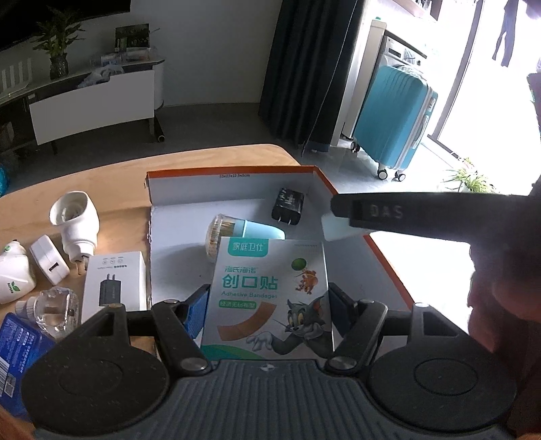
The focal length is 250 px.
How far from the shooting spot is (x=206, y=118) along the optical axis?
142.0cm

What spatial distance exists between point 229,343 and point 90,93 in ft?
3.70

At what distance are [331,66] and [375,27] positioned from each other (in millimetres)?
636

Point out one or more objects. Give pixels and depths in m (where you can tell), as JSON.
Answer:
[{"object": "clear refill bottle", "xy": [54, 311]}, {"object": "blue packet", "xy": [20, 349]}, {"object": "boxed charger", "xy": [115, 284], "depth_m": 0.183}, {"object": "white USB adapter", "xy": [49, 264]}, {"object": "open cardboard box", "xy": [233, 176], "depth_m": 0.305}, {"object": "white plug-in diffuser", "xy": [76, 220], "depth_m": 0.196}]

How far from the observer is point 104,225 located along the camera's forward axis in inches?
10.34

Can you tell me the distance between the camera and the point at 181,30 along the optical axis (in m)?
1.02

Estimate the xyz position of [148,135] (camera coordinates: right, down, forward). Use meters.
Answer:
(-0.660, -0.522, 1.189)

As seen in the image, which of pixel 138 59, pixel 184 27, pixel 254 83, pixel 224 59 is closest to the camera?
pixel 138 59

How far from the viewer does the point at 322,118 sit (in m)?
1.18

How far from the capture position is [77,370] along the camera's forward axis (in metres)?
0.04

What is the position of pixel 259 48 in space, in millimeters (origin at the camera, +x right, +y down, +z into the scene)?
(-67, -1152, 1285)

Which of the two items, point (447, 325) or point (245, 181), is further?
point (245, 181)

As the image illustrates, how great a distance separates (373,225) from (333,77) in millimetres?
1183

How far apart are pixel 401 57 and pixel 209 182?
1.73m

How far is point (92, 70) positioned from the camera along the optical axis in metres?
0.74

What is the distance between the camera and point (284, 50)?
1.19 metres

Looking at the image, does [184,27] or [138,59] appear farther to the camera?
[184,27]

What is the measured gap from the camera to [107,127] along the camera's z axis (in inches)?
47.06
